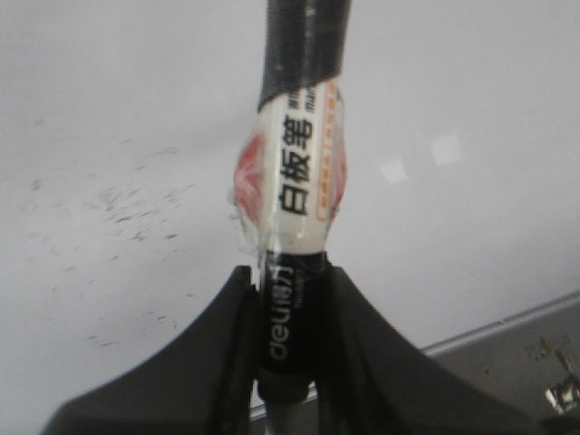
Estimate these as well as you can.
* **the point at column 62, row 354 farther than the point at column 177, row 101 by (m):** 0.090
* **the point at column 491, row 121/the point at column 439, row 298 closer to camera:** point at column 491, row 121
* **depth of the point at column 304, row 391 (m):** 0.109
